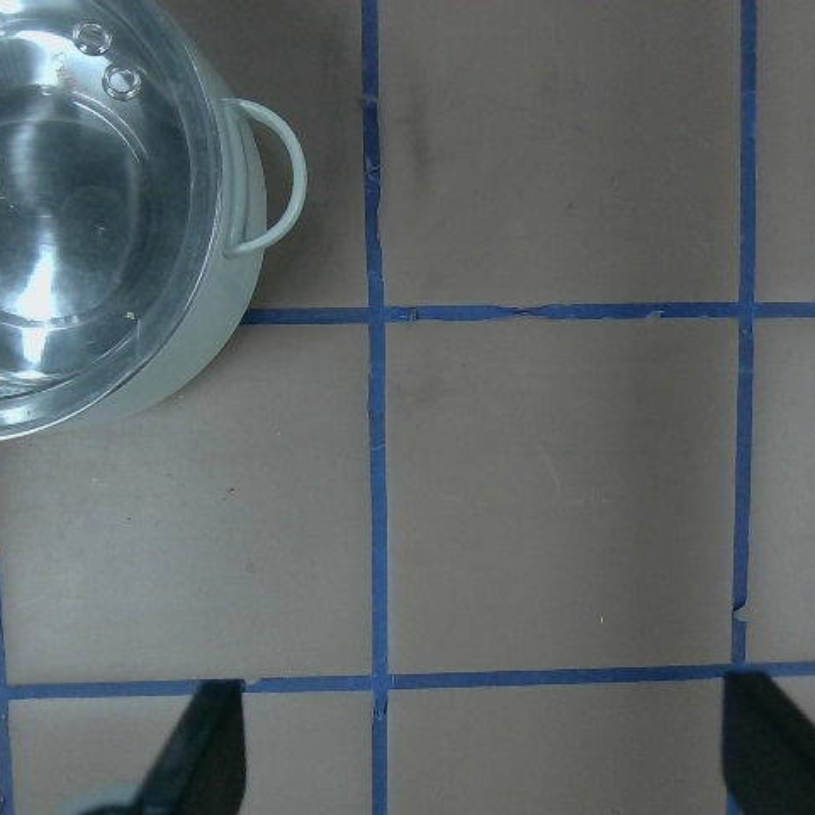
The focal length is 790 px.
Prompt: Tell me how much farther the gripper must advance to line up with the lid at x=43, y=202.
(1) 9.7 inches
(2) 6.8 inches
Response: (1)

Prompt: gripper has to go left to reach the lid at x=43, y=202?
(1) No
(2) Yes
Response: (2)

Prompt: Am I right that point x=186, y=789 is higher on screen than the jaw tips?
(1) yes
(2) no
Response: (2)

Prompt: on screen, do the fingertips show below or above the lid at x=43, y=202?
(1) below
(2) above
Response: (1)

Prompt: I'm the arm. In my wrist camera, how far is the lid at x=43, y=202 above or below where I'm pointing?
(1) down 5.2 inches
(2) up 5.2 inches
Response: (2)

